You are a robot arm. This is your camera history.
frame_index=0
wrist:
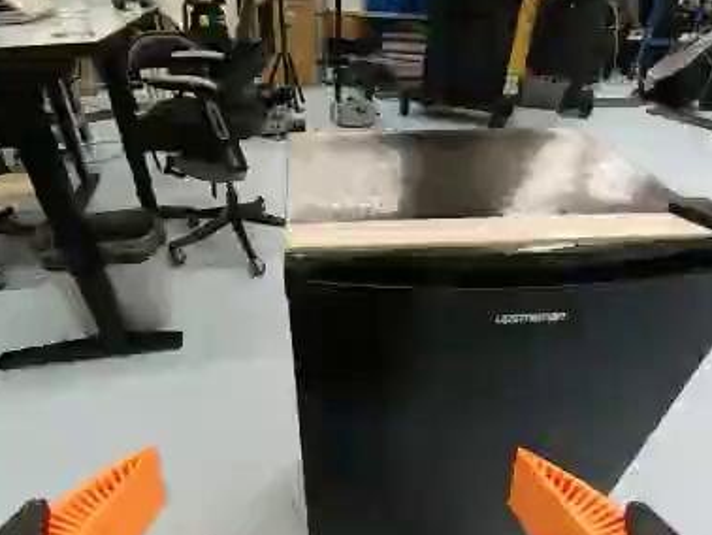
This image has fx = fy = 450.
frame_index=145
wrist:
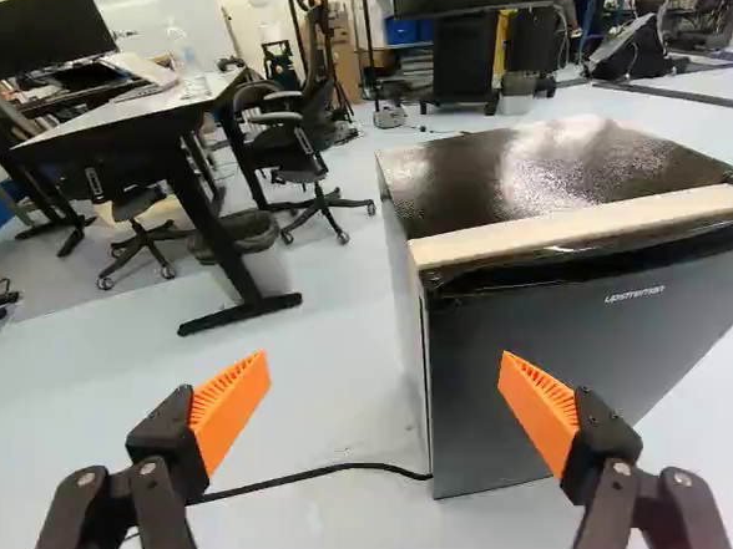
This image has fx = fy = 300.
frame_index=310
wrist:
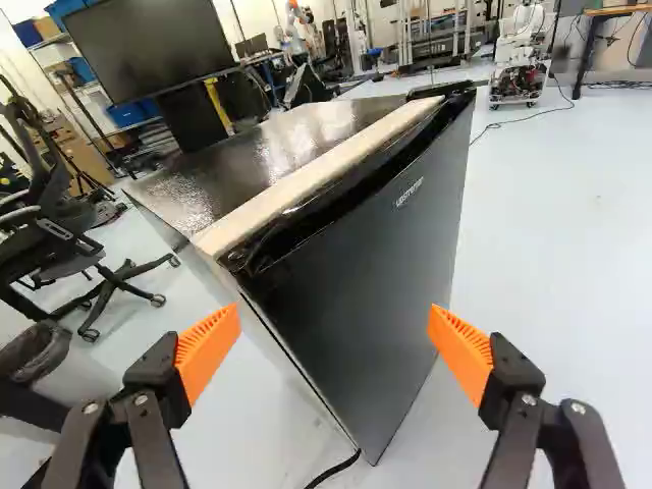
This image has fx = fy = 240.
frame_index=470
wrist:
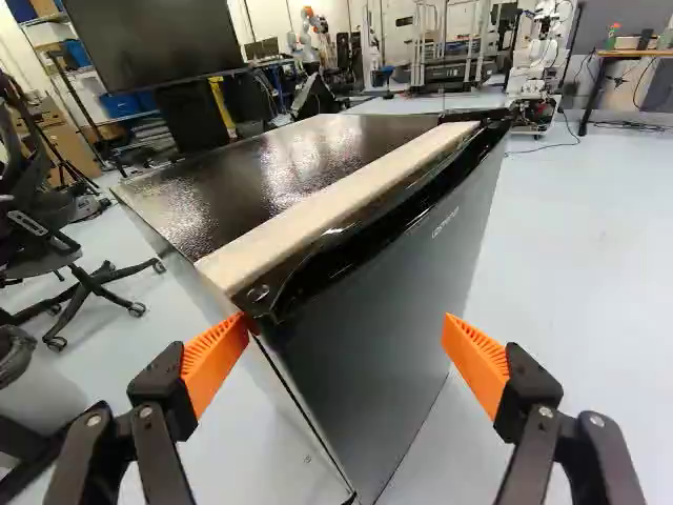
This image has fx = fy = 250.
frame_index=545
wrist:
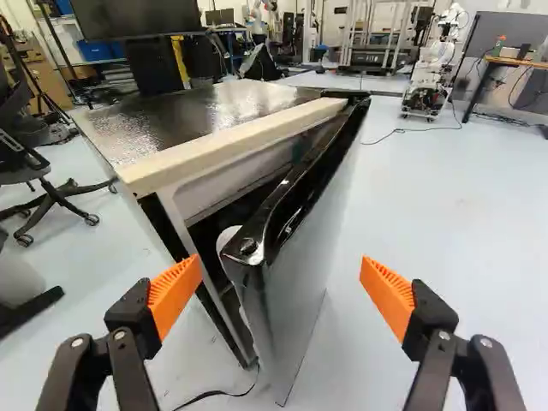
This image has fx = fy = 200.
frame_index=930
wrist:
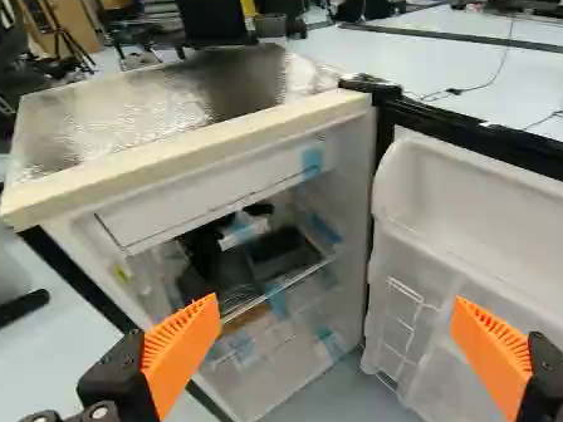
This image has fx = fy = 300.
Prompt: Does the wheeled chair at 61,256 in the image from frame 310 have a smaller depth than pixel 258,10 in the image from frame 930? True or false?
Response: True.

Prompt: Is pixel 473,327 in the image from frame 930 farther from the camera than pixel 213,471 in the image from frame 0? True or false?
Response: False.

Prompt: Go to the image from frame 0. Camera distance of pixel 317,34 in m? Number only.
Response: 5.00

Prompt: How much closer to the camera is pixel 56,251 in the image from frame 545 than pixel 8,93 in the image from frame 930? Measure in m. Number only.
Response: 0.24

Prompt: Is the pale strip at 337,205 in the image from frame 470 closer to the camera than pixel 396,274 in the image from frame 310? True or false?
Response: True.

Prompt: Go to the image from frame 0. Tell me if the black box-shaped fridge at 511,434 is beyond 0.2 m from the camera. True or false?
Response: True.

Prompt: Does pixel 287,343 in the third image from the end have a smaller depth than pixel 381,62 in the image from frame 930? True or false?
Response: True.

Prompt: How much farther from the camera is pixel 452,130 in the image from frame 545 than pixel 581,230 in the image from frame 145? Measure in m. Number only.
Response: 2.20

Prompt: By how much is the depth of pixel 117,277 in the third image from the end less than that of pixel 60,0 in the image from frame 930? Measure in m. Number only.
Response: 2.74

